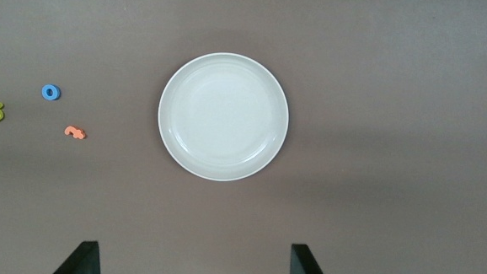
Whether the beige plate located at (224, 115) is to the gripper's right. yes
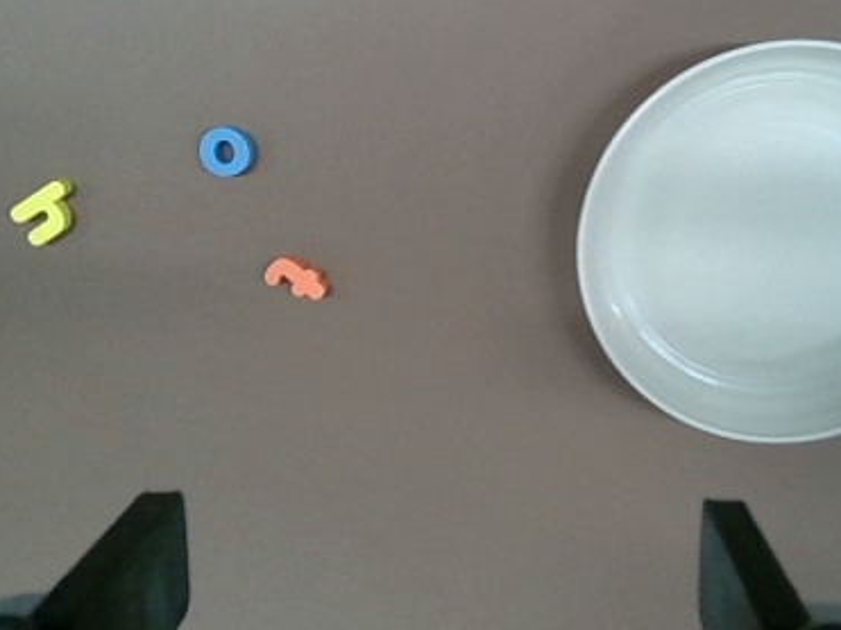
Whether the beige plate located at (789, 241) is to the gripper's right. yes
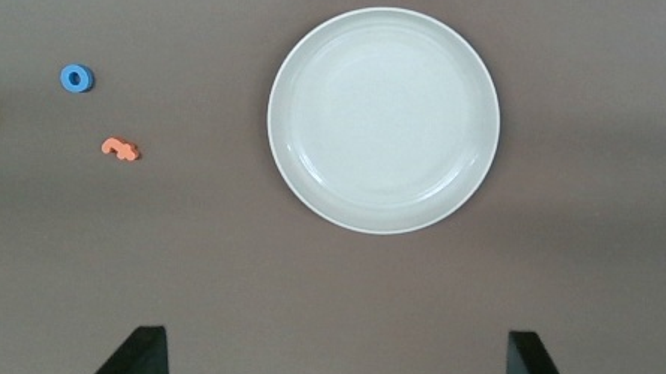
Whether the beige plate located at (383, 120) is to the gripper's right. yes
